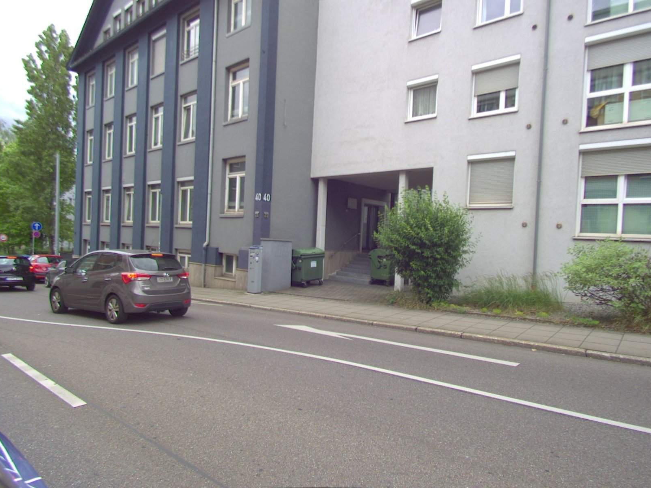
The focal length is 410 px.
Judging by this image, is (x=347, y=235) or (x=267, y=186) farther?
(x=347, y=235)

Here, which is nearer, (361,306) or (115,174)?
(361,306)

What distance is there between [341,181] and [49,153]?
29.6 m

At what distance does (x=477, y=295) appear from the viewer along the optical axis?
1076 cm

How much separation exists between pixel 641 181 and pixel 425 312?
20.3 feet

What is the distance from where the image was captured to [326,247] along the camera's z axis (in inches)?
709

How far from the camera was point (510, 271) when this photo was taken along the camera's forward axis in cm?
1175

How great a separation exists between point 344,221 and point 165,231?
8588mm

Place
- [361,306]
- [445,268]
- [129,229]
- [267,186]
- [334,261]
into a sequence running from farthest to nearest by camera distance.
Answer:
1. [129,229]
2. [334,261]
3. [267,186]
4. [361,306]
5. [445,268]

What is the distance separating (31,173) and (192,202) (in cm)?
2400

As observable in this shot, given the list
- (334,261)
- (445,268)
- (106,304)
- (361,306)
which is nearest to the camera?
(106,304)

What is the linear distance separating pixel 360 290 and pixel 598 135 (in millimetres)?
8366

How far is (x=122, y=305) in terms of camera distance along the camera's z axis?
8.39 m

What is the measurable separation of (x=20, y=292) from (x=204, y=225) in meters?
7.67

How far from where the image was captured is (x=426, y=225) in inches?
419

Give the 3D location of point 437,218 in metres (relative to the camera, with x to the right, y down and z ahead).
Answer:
(2.94, -0.65, 10.72)

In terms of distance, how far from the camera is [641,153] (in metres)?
9.99

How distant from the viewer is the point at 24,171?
3437 centimetres

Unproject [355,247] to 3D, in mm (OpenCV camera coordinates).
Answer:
(1440, 156, 19620)

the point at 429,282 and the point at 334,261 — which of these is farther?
the point at 334,261

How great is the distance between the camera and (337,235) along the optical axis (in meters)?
18.5

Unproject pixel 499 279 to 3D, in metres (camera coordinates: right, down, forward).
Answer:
(4.27, 0.85, 10.04)

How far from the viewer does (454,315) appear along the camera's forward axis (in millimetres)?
9742
